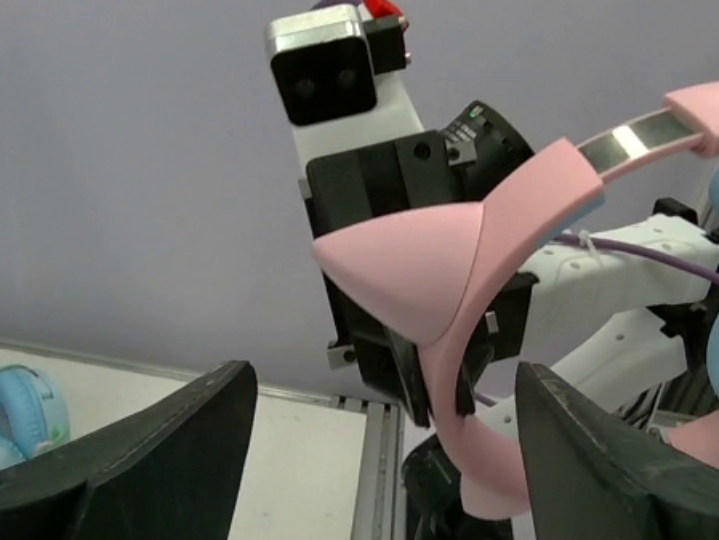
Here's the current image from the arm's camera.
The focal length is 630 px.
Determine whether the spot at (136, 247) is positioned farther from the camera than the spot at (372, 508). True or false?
True.
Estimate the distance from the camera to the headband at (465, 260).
Looks like 17.6 centimeters.
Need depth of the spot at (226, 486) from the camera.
12.8 centimeters from the camera.
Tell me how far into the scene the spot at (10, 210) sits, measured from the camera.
Around 78.0 centimeters.
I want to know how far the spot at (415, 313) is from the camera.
About 18.4 centimeters from the camera.
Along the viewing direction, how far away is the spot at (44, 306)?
It's 82.7 centimeters away.
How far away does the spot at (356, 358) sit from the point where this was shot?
About 29.1 centimeters.
